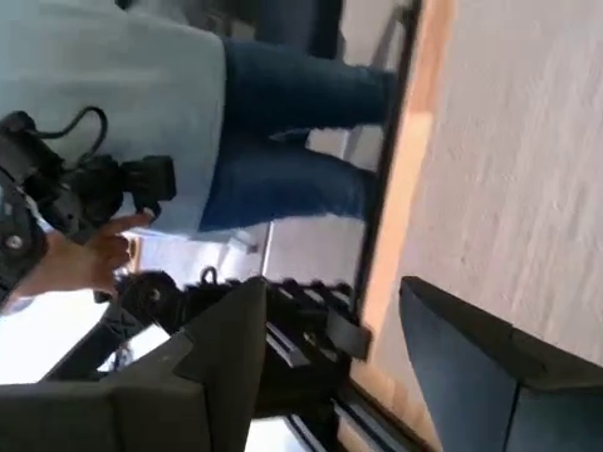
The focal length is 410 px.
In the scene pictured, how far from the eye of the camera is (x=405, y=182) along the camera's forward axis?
30.5 cm

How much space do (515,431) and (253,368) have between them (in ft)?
0.164

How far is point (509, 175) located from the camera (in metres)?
0.233

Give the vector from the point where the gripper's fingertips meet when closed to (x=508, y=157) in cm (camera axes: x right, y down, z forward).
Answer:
(10.9, -5.8, 12.5)

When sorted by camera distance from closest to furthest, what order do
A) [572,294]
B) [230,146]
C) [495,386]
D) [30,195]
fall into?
[495,386] < [572,294] < [30,195] < [230,146]

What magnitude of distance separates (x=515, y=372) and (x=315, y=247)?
5.399 ft

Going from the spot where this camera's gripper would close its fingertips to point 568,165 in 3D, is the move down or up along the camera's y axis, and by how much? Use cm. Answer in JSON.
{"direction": "up", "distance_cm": 4.9}

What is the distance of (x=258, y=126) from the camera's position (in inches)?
34.19

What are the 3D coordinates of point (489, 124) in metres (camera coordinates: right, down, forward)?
(0.113, -0.061, 0.247)

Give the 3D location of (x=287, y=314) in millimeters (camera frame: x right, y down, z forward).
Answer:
(-16, 95, 439)

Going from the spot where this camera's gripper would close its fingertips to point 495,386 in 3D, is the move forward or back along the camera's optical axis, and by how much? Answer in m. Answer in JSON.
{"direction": "back", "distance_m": 0.044}

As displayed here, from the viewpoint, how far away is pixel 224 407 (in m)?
0.066

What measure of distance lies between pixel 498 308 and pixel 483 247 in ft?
0.117

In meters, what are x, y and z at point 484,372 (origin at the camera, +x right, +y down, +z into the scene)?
(0.030, 0.024, 0.068)

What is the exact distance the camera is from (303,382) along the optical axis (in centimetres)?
31.6

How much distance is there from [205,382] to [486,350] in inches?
1.78

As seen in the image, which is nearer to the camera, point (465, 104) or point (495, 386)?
point (495, 386)

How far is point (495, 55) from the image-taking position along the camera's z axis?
249mm

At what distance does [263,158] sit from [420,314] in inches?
30.75

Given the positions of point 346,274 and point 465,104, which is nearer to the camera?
point 465,104

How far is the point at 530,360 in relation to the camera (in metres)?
0.064

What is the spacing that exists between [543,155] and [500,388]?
0.628 ft

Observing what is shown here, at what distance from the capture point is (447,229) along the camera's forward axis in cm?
26.5

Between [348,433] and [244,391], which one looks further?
[348,433]

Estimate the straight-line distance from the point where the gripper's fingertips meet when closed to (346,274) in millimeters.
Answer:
1415

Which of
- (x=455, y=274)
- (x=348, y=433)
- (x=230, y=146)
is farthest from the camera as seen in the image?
(x=230, y=146)

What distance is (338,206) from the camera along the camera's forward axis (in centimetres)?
97.0
